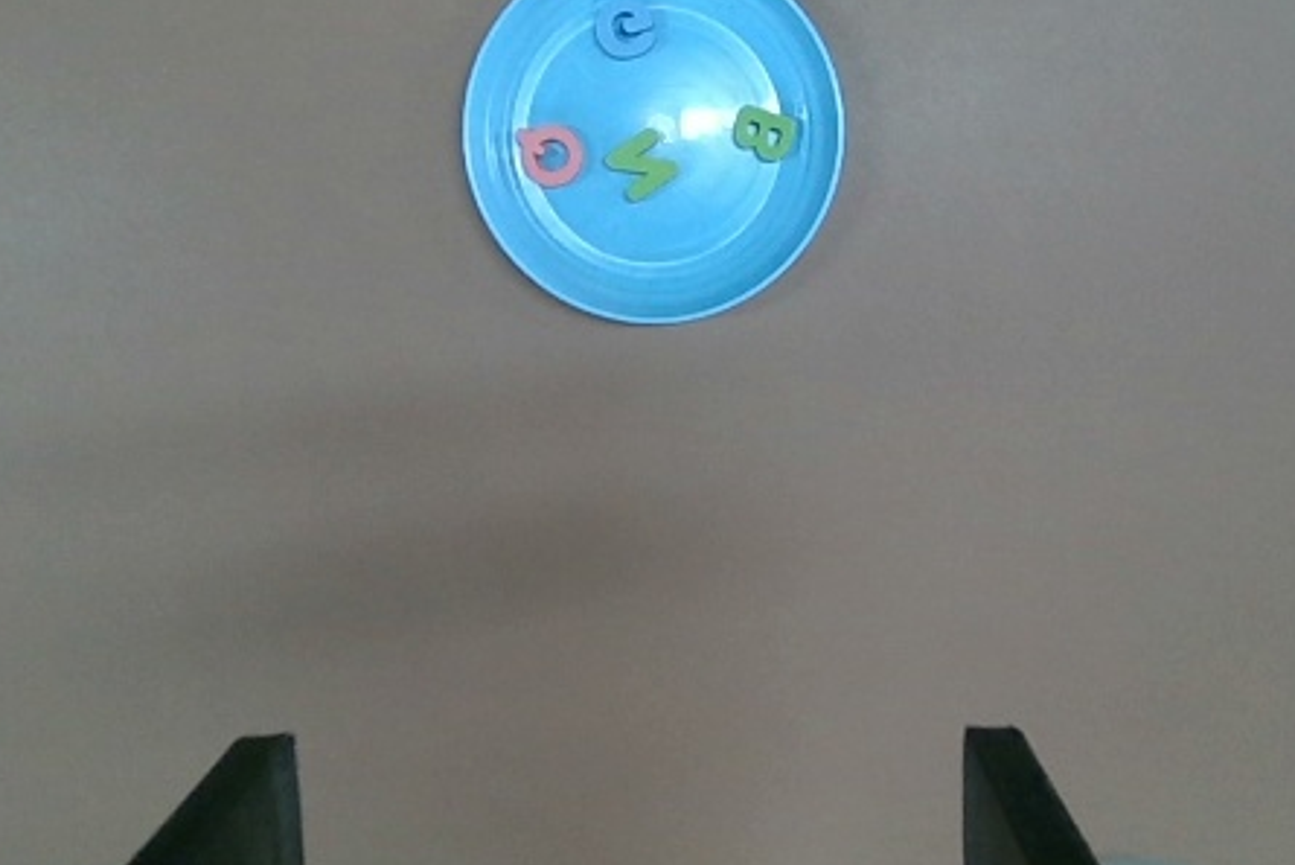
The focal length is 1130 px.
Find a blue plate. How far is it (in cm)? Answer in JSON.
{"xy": [650, 94], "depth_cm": 60.4}
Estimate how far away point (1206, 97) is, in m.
0.610
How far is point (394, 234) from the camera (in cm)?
61.3
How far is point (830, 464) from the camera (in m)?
0.626
